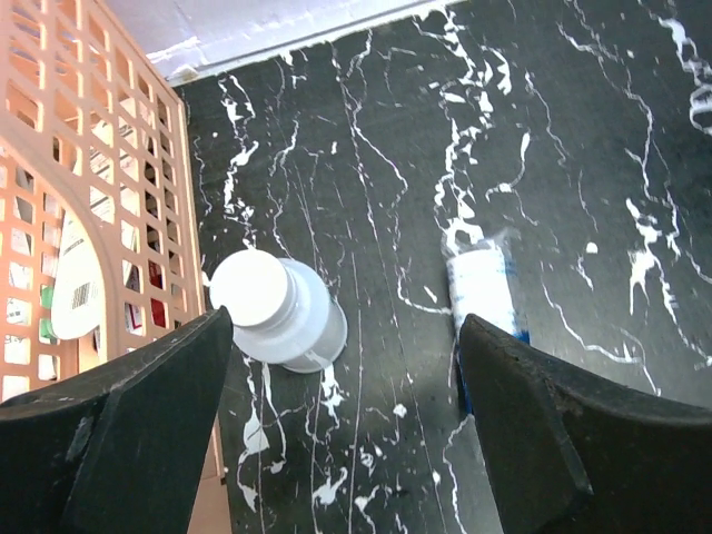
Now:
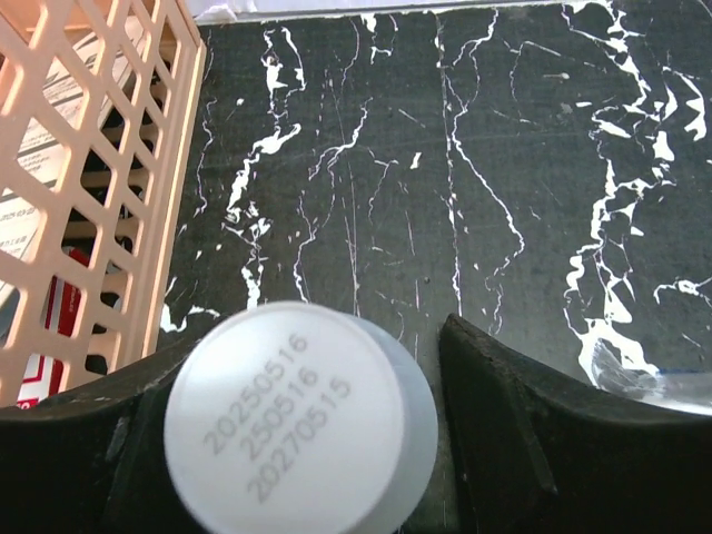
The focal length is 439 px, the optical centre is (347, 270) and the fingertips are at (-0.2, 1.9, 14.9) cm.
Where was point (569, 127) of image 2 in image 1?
[426, 103]
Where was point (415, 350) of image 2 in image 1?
[353, 261]
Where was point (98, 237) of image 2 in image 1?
[160, 238]
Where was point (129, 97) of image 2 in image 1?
[152, 153]
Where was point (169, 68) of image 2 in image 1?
[165, 125]
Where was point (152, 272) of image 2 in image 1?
[190, 253]
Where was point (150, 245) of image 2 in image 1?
[185, 237]
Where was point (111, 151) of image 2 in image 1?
[153, 188]
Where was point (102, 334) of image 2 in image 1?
[175, 290]
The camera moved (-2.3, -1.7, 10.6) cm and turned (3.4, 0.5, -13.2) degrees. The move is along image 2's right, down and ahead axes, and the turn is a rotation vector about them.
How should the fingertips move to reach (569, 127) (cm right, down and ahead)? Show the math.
In image 1: (426, 103)
Lens distortion: small
Corrected for the turn = (426, 103) rotated by (-3.4, -0.5, 13.2) degrees = (453, 154)
Shift in x = 453 - 569 = -116 px
Pixels from centre = 453 - 347 = 106 px
Depth = (focal length × move right - pixels from centre × move ahead) / shift = (439 × (-2.3) - 106 × 10.6) / (-116) = (-1009.7 - 1123.6) / (-116) = -2133.3 / (-116) = 18.4 cm
Right of the camera = (x - centre x) × depth / focal length = (569 - 347) × 18.4 / 439 = 9.3 cm
Down from the camera = (y - centre y) × depth / focal length = (127 - 270) × 18.4 / 439 = -6.0 cm
From the fingertips = (right, down, depth) - fingertips = (9.3, -6.0, 18.4) - (-0.2, 1.9, 14.9) = (9.5, -7.9, 3.5) cm
Between the fingers? no
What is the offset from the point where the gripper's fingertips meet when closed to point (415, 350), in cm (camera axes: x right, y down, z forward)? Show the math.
In image 1: (353, 261)
Lens distortion: small
Corrected for the turn = (353, 261) rotated by (-3.4, -0.5, 13.2) degrees = (348, 288)
Shift in x = 348 - 415 = -67 px
Pixels from centre = 348 - 347 = 1 px
Depth = (focal length × move right - pixels from centre × move ahead) / shift = (439 × (-2.3) - 1 × 10.6) / (-67) = (-1009.7 - 10.6) / (-67) = -1020.3 / (-67) = 15.2 cm
Right of the camera = (x - centre x) × depth / focal length = (415 - 347) × 15.2 / 439 = 2.4 cm
Down from the camera = (y - centre y) × depth / focal length = (350 - 270) × 15.2 / 439 = 2.8 cm
From the fingertips = (right, down, depth) - fingertips = (2.4, 2.8, 15.2) - (-0.2, 1.9, 14.9) = (2.6, 0.9, 0.3) cm
Between the fingers? maybe
